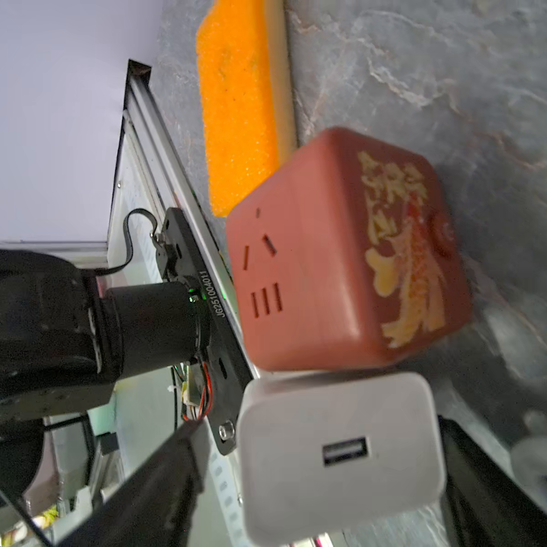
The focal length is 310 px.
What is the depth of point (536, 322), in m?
0.088
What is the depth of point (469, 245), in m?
0.100
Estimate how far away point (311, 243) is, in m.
0.076
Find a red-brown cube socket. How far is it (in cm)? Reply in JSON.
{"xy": [340, 255], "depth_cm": 7.0}
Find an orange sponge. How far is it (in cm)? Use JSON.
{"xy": [241, 104], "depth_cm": 16.1}
